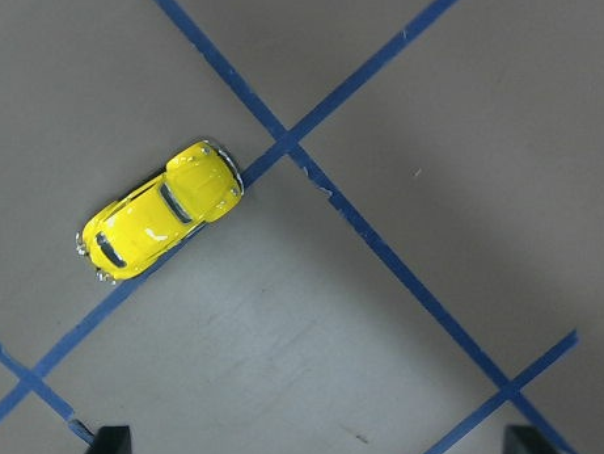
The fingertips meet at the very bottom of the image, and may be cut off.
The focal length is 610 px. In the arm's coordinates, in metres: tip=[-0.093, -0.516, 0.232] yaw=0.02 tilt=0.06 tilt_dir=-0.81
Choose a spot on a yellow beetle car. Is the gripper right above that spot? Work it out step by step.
Yellow beetle car: at (199, 186)
Spot straight below the gripper: (272, 248)
Gap right in the picture ≈ -0.046 m
Gap up in the picture ≈ 0.046 m
Picture right, in the arm's axes = (cos(yaw), sin(yaw)) = (cos(0.02), sin(0.02)) = (1.000, 0.020)
Picture up, in the arm's axes = (-sin(yaw), cos(yaw)) = (-0.020, 1.000)
Move = gap right × picture right + gap up × picture up = -0.046 × (1.000, 0.020) + 0.046 × (-0.020, 1.000) = (-0.047, 0.045) m
Goal = tip + move = (-0.093, -0.516) + (-0.047, 0.045) = (-0.140, -0.471) m
Length of the move = √((-0.047)² + 0.045²) = 0.065 m
Lined up (within 0.02 m)? 0.065 ≥ 0.02, so no
